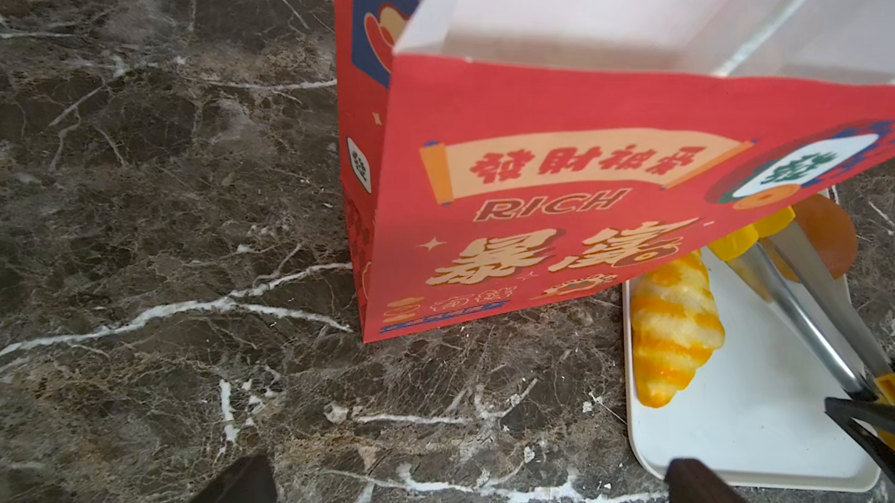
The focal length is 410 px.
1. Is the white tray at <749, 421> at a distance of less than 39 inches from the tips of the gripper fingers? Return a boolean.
True
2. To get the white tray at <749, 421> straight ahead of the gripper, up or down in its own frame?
Down.
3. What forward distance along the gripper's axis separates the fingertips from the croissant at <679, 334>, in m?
0.201 meters.
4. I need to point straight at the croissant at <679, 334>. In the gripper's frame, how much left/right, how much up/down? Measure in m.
Right: 0.169 meters; down: 0.122 meters.
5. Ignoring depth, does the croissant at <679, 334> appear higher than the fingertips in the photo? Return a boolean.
True.
